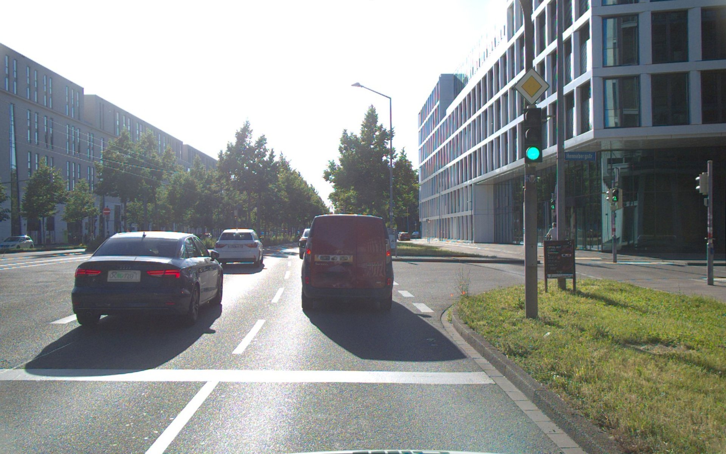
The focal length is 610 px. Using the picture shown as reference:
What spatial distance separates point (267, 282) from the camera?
17.2 m

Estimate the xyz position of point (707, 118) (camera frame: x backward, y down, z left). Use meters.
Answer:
(-34.82, -5.69, -19.29)

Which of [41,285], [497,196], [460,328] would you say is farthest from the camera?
[497,196]

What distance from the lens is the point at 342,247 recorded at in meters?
10.9

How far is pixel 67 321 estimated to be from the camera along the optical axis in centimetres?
1004

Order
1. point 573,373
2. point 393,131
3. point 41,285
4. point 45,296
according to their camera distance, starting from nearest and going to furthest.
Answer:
point 573,373 < point 45,296 < point 41,285 < point 393,131

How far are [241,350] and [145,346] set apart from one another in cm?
138

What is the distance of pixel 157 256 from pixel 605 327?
6.27 metres

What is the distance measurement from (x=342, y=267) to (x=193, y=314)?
9.13 ft

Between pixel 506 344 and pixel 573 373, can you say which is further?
pixel 506 344

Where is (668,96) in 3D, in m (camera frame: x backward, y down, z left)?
(-35.23, -6.97, -17.30)

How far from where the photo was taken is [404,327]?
32.1 feet

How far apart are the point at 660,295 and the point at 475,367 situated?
31.2 feet

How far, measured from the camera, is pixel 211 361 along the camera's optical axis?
277 inches

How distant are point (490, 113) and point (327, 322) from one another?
55059mm

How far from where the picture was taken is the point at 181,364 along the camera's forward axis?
22.5ft

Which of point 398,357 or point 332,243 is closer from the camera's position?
point 398,357

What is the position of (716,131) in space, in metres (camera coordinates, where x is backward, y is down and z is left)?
(-34.63, -4.96, -19.73)

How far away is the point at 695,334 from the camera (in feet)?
25.0

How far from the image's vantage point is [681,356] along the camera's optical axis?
6.39 metres

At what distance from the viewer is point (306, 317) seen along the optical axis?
10.6 metres

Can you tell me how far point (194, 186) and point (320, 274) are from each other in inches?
2648

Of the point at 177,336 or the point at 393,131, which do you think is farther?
the point at 393,131
